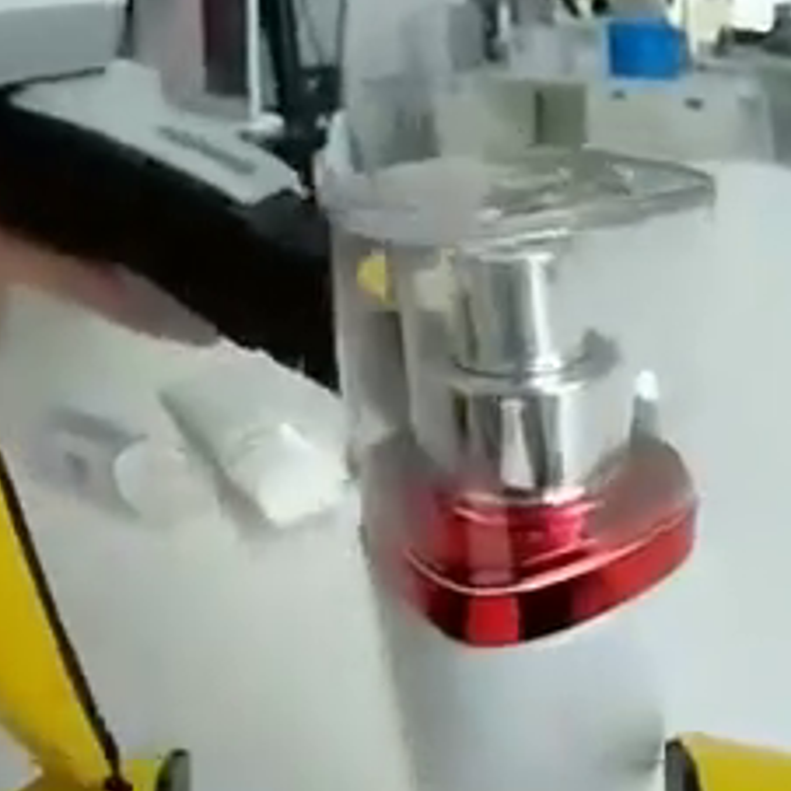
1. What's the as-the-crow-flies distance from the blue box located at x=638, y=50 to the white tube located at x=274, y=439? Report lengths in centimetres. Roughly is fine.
299 centimeters
